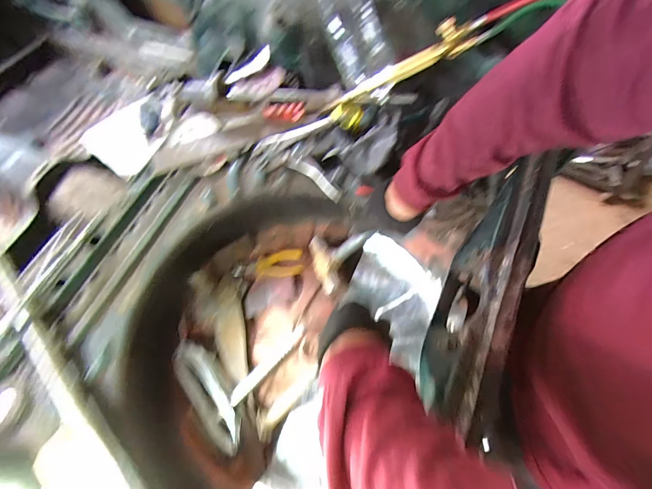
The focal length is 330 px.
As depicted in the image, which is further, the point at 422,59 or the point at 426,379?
the point at 422,59

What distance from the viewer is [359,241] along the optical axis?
0.644 meters

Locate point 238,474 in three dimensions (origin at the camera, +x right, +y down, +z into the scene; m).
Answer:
(-0.165, 0.434, 0.620)

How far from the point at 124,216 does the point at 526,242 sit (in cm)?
75.7

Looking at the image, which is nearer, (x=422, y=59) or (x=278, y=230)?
(x=422, y=59)

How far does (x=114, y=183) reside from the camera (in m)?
1.084

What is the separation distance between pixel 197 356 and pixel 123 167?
95.8 cm

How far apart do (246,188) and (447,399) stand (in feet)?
1.843

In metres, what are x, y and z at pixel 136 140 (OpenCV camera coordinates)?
(-0.693, -0.380, 1.202)

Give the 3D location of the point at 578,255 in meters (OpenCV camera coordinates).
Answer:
(1.120, 0.047, 1.461)

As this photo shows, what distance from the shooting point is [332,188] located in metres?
0.681

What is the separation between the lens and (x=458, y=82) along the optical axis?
69.6cm

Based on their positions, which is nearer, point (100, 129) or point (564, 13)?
point (564, 13)

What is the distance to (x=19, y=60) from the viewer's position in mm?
1408

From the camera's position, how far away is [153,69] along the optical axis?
1.486 m

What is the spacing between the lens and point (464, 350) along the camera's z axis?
1.039 ft

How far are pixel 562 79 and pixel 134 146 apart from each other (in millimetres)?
1325

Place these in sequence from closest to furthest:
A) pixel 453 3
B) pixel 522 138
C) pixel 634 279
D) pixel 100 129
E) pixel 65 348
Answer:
pixel 634 279
pixel 522 138
pixel 65 348
pixel 453 3
pixel 100 129

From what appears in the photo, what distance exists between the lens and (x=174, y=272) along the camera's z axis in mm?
693

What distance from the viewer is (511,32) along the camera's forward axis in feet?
2.125

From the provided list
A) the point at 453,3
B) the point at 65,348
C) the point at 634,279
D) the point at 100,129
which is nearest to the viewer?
the point at 634,279

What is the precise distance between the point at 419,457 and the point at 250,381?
1.633ft

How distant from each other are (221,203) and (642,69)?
0.655 meters
